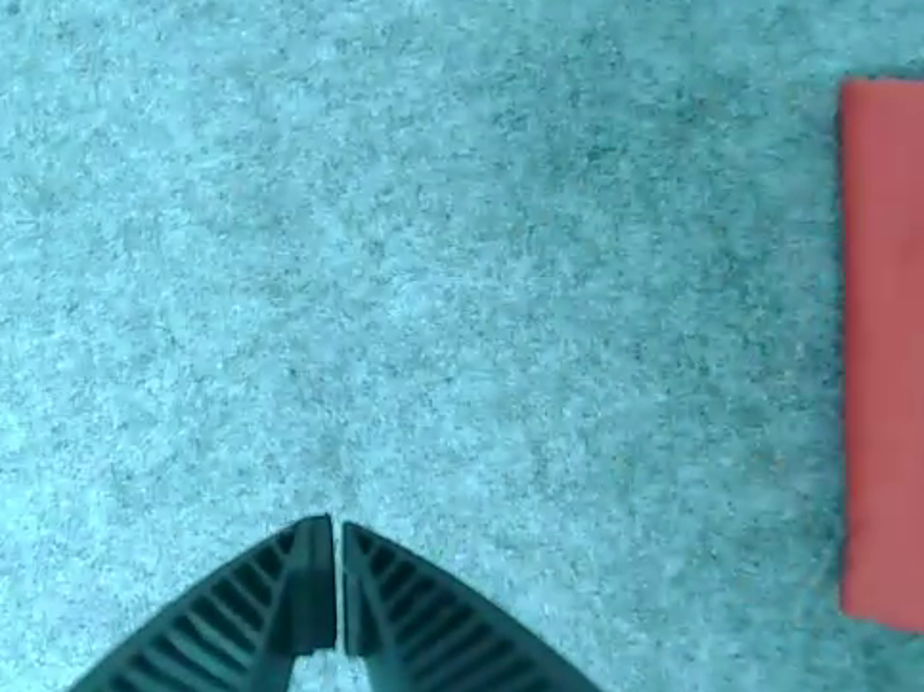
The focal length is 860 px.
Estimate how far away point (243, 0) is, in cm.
27.3
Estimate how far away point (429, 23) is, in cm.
26.6
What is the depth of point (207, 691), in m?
0.094
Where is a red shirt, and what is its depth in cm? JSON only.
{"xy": [923, 335], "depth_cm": 24.6}
